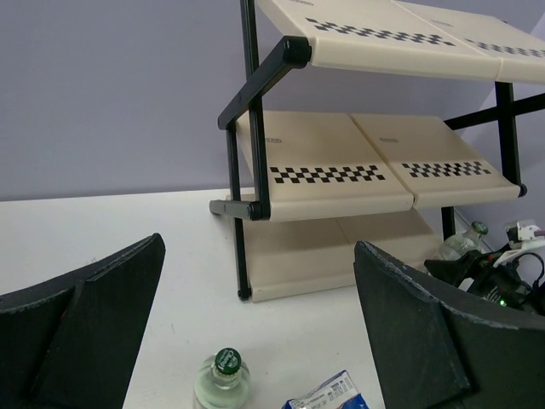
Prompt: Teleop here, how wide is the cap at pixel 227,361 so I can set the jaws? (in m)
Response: 0.027 m

